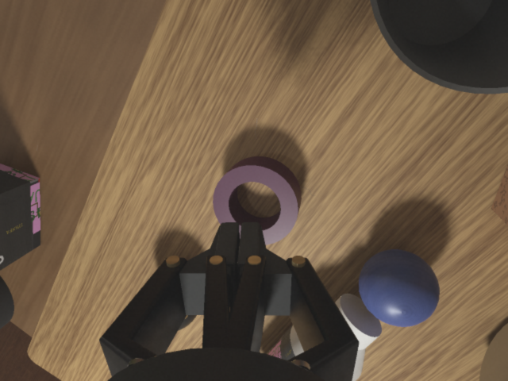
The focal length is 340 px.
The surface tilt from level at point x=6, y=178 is 90 deg.
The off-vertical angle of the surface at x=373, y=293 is 42 deg.
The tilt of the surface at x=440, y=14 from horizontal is 0 deg.
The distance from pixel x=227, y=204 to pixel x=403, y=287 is 4.2 inches.
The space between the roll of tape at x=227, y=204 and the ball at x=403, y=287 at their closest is 1.9 inches.
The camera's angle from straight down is 25 deg.
